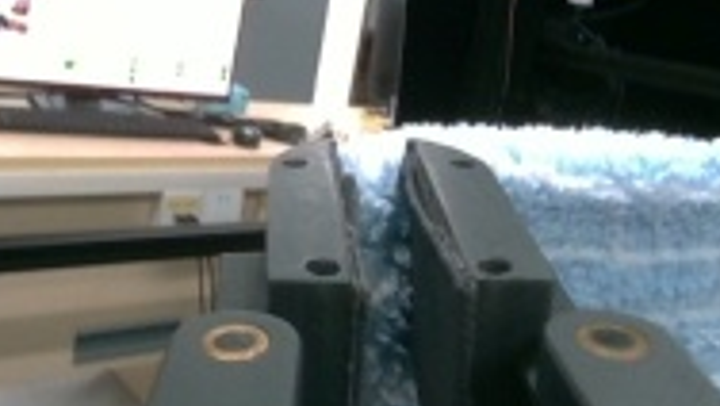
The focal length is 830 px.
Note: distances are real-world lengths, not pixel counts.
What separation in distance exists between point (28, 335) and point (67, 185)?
0.287 meters

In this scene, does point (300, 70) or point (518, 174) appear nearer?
point (518, 174)

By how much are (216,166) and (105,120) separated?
0.836ft

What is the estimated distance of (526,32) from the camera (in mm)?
1406

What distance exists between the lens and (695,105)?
4.241 feet

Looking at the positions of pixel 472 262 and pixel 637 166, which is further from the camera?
pixel 637 166

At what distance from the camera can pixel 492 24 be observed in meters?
1.392

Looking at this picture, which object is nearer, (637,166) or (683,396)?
(683,396)

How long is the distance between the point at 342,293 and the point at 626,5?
55.87 inches

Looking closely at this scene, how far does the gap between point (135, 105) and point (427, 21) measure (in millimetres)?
691

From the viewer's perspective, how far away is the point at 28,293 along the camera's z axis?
1382 millimetres

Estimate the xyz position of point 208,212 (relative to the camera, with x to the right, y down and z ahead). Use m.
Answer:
(-0.283, 0.017, 1.524)

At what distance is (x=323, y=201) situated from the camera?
9.7 centimetres

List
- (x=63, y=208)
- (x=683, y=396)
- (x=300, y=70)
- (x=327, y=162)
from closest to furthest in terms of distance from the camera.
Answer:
(x=683, y=396), (x=327, y=162), (x=63, y=208), (x=300, y=70)

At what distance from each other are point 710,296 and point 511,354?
11.0 centimetres

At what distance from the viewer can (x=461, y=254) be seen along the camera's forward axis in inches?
3.39

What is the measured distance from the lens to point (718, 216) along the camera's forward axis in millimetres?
174

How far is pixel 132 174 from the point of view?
4.575 feet

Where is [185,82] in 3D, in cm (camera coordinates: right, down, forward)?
(-38.0, -26.2, 176.8)

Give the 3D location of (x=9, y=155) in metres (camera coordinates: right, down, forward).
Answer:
(-0.562, -0.077, 1.284)

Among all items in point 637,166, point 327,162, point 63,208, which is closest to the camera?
point 327,162

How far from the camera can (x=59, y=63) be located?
63.17 inches

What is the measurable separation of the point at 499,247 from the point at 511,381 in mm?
14
